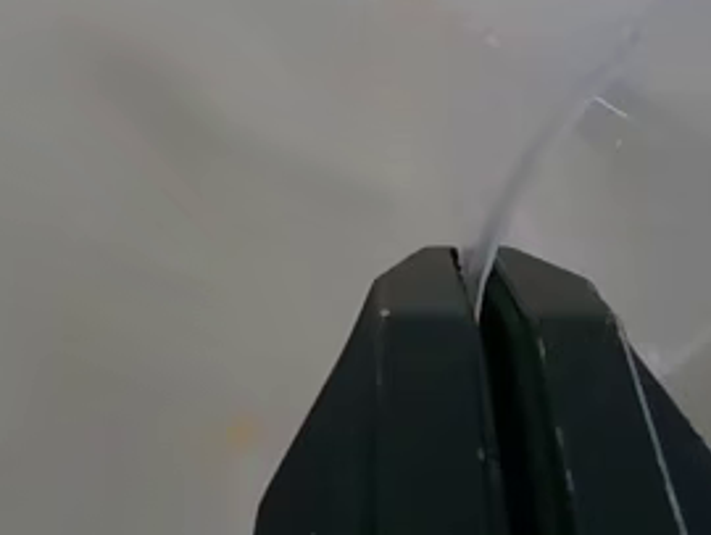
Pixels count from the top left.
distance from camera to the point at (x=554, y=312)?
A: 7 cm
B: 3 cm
A

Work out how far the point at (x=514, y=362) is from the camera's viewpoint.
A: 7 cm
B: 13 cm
A

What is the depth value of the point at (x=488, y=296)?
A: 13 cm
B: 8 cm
B

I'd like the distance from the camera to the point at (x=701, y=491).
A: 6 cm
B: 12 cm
A

